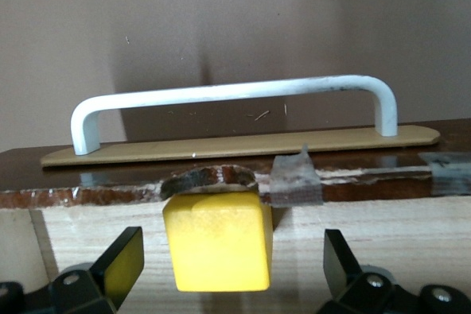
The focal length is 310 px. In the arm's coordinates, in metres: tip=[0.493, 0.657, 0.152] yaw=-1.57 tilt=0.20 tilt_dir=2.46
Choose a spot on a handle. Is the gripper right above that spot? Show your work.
Handle: pixel (83, 119)
Going straight down, the gripper lands at: (236, 236)
Gap right in the picture ~ -0.081 m
Gap up in the picture ~ 0.062 m
Picture right, in the arm's axes = (cos(yaw), sin(yaw)) = (cos(-1.57), sin(-1.57)) = (0.001, -1.000)
Picture up, in the arm's axes = (-sin(yaw), cos(yaw)) = (1.000, 0.001)
Move = gap right * picture right + gap up * picture up = -0.081 * (0.001, -1.000) + 0.062 * (1.000, 0.001) = (0.062, 0.081) m
New position = tip + move = (0.493, 0.657) + (0.062, 0.081) = (0.555, 0.738) m
Distance to move = sqrt(0.062**2 + 0.081**2) = 0.102 m
Lined up (within 0.02 m)? 0.102 >= 0.02, so no
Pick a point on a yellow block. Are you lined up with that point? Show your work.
Yellow block: pixel (219, 232)
Going straight down, the gripper lands at: (236, 236)
Gap right in the picture ~ -0.005 m
Gap up in the picture ~ 0.011 m
Picture right, in the arm's axes = (cos(yaw), sin(yaw)) = (cos(-1.57), sin(-1.57)) = (0.001, -1.000)
Picture up, in the arm's axes = (-sin(yaw), cos(yaw)) = (1.000, 0.001)
Move = gap right * picture right + gap up * picture up = -0.005 * (0.001, -1.000) + 0.011 * (1.000, 0.001) = (0.011, 0.005) m
New position = tip + move = (0.493, 0.657) + (0.011, 0.005) = (0.504, 0.662) m
Distance to move = sqrt(0.011**2 + 0.005**2) = 0.012 m
Lined up (within 0.02 m)? 0.012 < 0.02, so yes
